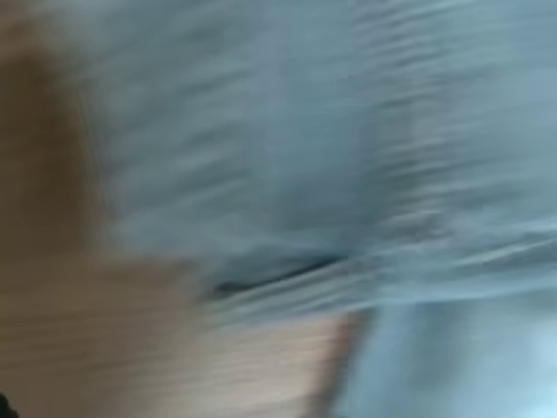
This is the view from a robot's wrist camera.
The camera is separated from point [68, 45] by 0.221 meters.
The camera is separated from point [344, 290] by 0.254 meters.
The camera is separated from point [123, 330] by 0.253 meters.
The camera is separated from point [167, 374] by 0.260 meters.
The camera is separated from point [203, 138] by 0.233 meters.
